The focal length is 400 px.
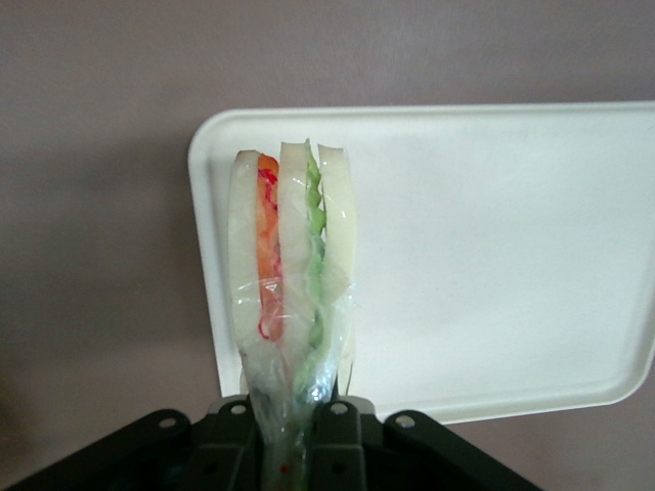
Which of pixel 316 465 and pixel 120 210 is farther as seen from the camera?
pixel 120 210

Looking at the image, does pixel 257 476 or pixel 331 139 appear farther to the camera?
pixel 331 139

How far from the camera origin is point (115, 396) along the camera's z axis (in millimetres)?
316

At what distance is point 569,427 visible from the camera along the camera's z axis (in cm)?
39.4

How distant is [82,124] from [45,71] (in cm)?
3.4

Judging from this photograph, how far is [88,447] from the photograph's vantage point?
97 mm

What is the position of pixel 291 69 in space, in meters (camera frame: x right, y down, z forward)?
(-0.025, -0.117, 0.255)

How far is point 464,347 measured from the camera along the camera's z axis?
34.4 cm

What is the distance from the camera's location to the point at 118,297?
289 millimetres

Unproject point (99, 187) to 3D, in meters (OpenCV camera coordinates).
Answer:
(-0.153, -0.042, 0.263)

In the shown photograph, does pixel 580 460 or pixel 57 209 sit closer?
pixel 57 209

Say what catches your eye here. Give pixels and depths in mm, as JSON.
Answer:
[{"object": "sandwich", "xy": [292, 255], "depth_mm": 135}, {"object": "cream tray", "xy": [491, 255], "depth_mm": 319}]

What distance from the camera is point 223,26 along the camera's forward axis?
0.242m

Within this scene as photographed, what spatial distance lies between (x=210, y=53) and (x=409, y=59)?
129 millimetres

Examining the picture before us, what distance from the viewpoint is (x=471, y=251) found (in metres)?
0.315

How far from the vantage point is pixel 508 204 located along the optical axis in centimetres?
30.7

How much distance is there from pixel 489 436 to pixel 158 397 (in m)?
0.307

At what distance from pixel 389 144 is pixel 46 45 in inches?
8.61
